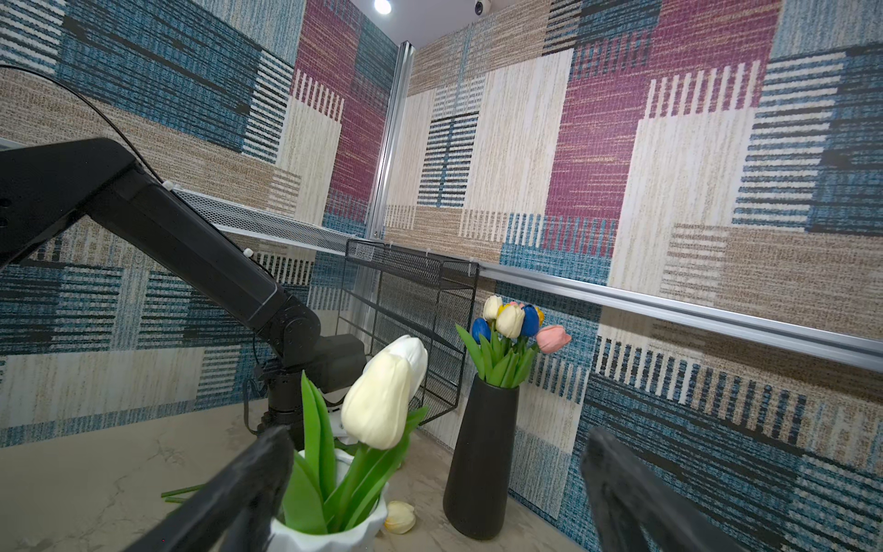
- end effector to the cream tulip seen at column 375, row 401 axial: 3.3 inches
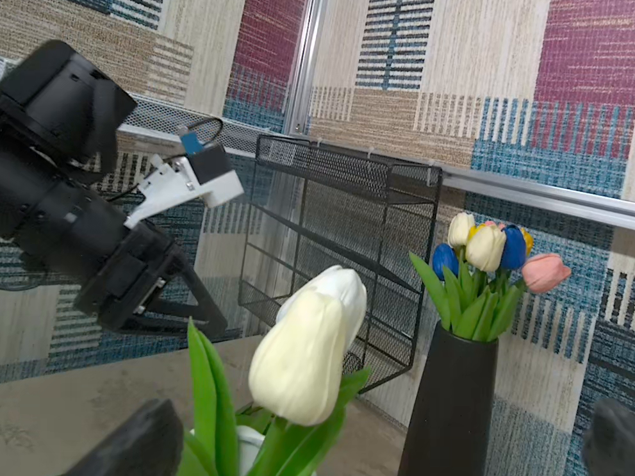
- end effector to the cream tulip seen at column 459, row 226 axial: 14.8 inches
